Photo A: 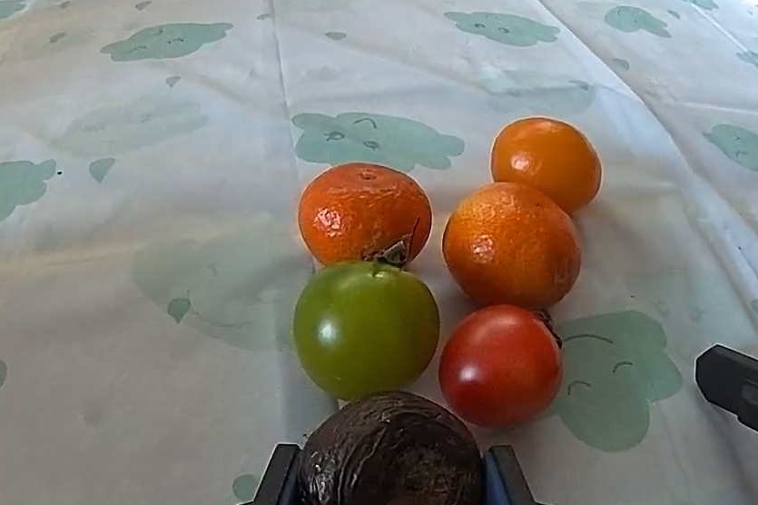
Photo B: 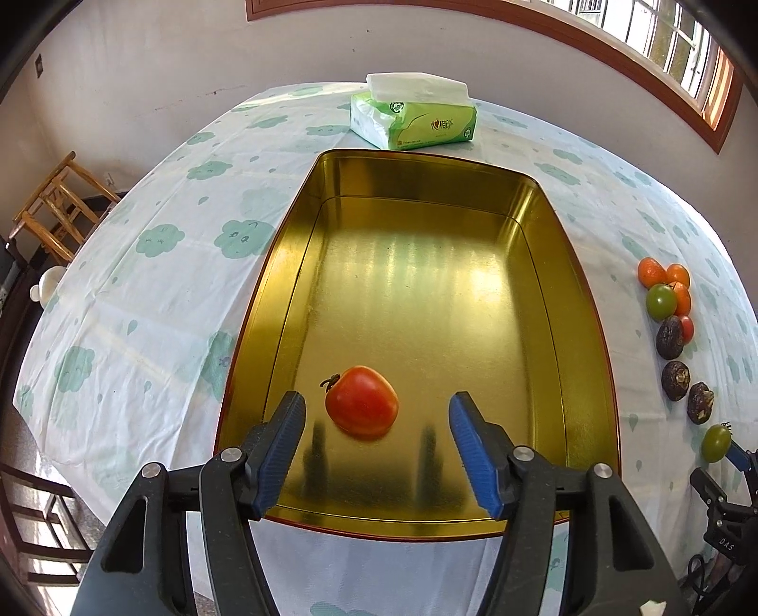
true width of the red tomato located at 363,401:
3 centimetres
